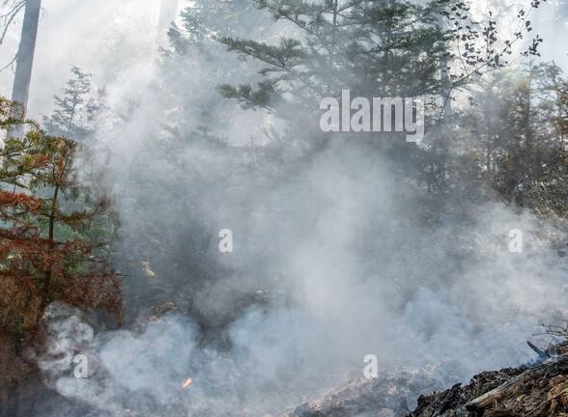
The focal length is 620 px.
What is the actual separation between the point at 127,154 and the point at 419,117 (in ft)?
22.3

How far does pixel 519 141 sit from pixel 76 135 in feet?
35.8

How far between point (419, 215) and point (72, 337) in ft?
24.0

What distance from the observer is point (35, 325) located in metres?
7.67

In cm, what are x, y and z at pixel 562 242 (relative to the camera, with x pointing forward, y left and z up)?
(1120, -528, -65)

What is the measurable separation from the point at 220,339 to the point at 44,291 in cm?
379

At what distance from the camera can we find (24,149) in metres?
7.47

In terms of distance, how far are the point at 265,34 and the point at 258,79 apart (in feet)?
11.2

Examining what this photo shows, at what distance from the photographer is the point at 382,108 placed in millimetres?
12892

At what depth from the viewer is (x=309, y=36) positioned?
13619 mm

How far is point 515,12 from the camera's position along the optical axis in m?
26.0

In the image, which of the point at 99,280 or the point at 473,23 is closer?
the point at 99,280

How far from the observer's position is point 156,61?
2072cm

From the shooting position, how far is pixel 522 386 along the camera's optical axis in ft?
11.2

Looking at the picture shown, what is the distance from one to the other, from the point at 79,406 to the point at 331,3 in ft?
27.8

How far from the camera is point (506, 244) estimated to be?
1169cm

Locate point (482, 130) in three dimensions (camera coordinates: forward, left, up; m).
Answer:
(14.09, -4.72, 1.84)

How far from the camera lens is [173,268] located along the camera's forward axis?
12152 millimetres

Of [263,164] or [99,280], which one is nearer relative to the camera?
[99,280]

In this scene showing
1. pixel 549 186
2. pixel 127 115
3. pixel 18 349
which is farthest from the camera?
pixel 127 115

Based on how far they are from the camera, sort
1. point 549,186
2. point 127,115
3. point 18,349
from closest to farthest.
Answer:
point 18,349 → point 549,186 → point 127,115

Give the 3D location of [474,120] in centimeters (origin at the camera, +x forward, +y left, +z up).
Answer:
(1422, -457, 212)
